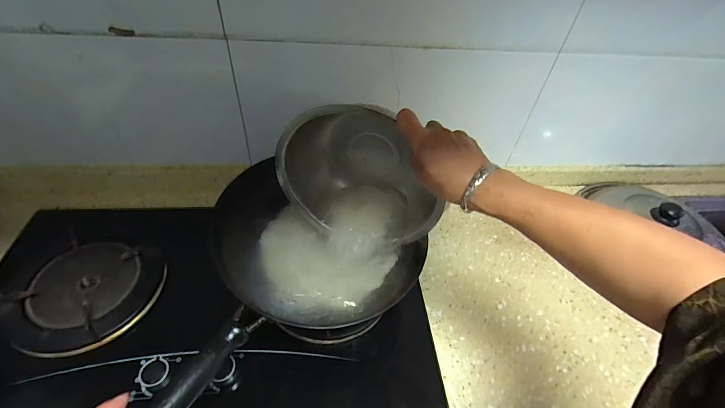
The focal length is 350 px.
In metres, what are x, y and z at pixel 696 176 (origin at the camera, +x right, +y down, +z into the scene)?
(0.898, -0.075, 0.952)

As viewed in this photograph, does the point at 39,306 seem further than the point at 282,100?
No

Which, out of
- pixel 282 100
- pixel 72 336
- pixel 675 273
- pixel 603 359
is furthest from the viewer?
pixel 282 100

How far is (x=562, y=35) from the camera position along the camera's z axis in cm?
64.1

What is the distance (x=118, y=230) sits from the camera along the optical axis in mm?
657

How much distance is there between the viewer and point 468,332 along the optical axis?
618 mm

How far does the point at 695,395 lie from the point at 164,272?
707mm

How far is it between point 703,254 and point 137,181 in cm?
91.8

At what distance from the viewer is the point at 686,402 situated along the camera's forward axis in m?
0.230

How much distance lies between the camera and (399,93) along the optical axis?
0.702 meters

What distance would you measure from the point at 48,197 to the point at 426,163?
0.864m

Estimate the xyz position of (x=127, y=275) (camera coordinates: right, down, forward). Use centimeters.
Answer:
(-41.3, 12.6, 62.1)

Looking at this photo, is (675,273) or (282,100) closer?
(675,273)

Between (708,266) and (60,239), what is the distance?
891 millimetres

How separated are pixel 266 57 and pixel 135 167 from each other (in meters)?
0.375

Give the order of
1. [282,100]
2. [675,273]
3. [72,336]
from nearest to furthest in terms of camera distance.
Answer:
[675,273] < [72,336] < [282,100]

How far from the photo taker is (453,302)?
0.661 m

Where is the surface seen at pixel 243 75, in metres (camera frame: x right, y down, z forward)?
(-0.245, -0.266, 0.730)

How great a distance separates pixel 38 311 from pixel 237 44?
0.572 m

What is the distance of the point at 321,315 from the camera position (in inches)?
19.99

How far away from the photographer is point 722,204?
94.0cm

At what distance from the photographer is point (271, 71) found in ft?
2.433
